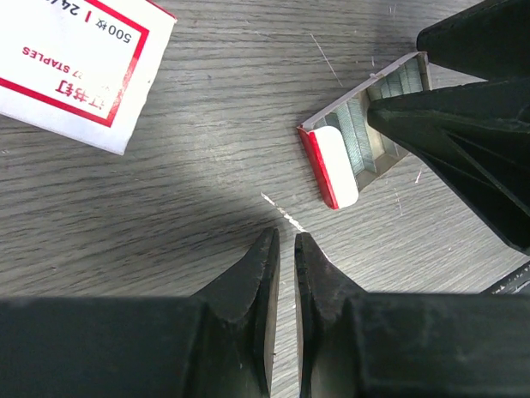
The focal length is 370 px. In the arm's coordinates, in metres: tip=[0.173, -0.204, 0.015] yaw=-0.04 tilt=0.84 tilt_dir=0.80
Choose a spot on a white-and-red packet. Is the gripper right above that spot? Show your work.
White-and-red packet: pixel (45, 52)
Spot straight below the gripper: (276, 234)
Offset right in the picture ~ -0.072 m
Offset up in the picture ~ 0.066 m
Picture right, in the arm's axes = (cos(yaw), sin(yaw)) = (cos(-0.04), sin(-0.04)) = (0.999, -0.040)
Picture up, in the arm's axes = (-sin(yaw), cos(yaw)) = (0.040, 0.999)
Move = offset right * picture right + offset up * picture up = -0.072 * (0.999, -0.040) + 0.066 * (0.040, 0.999) = (-0.069, 0.069) m
New position = tip + move = (0.173, -0.204) + (-0.069, 0.069) = (0.104, -0.135) m
Length of the move = sqrt((-0.069)**2 + 0.069**2) = 0.098 m
Lined up (within 0.02 m)? 0.098 >= 0.02, so no
